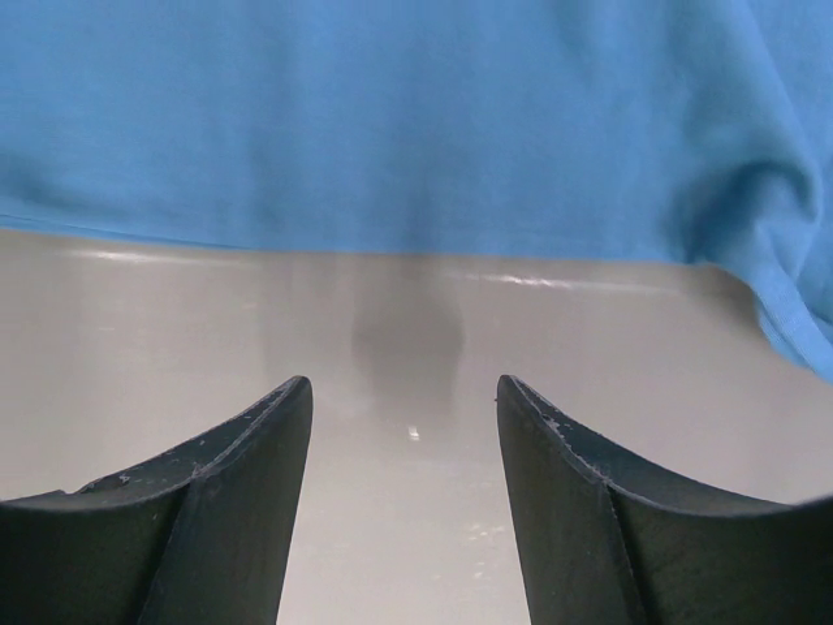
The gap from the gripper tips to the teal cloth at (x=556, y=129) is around 9.1 centimetres.
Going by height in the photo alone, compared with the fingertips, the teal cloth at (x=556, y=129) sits higher.
